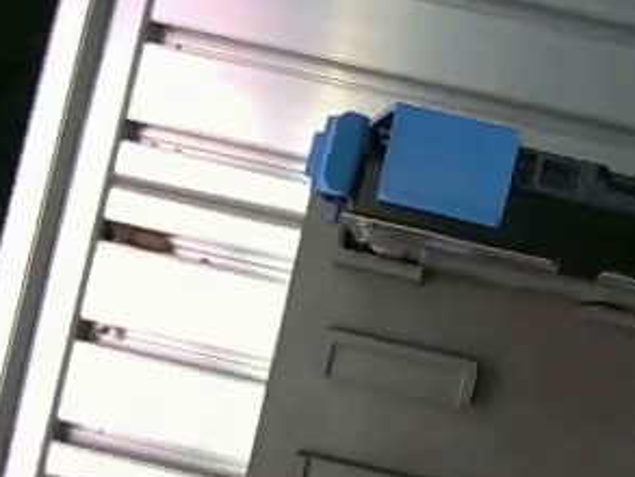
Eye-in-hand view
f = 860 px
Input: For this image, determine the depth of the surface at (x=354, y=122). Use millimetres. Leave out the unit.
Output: 171
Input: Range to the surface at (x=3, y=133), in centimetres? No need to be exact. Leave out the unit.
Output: 120
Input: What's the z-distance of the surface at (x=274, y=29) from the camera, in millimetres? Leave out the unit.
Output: 343
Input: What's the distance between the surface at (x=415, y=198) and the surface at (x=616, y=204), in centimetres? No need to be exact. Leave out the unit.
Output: 4
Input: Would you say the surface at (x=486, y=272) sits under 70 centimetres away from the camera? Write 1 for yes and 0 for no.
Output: 1
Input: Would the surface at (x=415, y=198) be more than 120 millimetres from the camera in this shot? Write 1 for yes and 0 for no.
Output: 1
